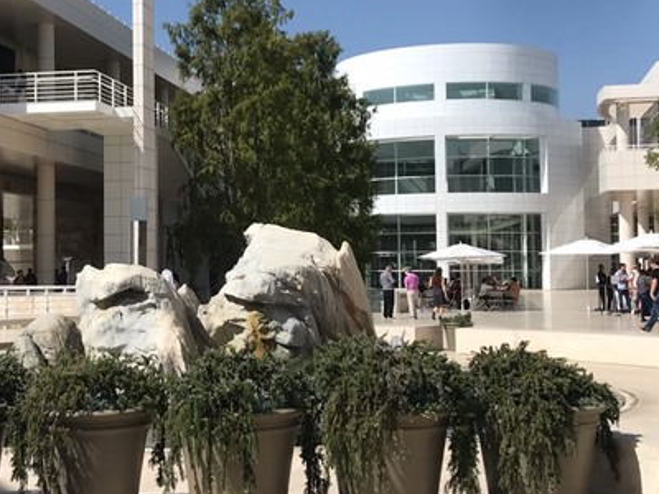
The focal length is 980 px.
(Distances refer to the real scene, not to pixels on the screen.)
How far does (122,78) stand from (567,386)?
153ft

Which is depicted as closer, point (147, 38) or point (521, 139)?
point (147, 38)

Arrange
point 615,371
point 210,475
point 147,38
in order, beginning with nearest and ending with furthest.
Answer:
point 210,475
point 615,371
point 147,38

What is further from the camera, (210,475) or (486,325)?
(486,325)

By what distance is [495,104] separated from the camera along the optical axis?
196 feet

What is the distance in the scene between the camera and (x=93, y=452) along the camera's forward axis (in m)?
6.07

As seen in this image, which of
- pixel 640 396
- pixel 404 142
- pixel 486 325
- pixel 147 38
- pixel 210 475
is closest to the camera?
pixel 210 475

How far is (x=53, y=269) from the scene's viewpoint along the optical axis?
3664 cm

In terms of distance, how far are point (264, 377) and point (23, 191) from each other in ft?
135

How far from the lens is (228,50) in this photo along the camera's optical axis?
37.8m

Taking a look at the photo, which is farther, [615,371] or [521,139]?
[521,139]

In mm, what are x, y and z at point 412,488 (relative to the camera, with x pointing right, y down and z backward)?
(500, 1500, -6302)

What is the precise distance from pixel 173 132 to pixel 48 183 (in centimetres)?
565

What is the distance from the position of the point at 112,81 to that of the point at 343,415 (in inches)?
1258

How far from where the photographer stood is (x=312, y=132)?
114 feet

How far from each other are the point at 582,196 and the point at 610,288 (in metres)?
26.9

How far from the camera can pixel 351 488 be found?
20.8ft

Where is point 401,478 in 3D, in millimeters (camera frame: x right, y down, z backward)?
(428, 1434, -6270)

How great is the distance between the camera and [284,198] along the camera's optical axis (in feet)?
113

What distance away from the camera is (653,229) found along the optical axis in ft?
210

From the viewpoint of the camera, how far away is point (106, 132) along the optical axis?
3624 centimetres

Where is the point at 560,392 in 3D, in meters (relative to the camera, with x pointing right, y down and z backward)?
(1.40, 0.89, -6.34)

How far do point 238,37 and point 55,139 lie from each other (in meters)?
8.30
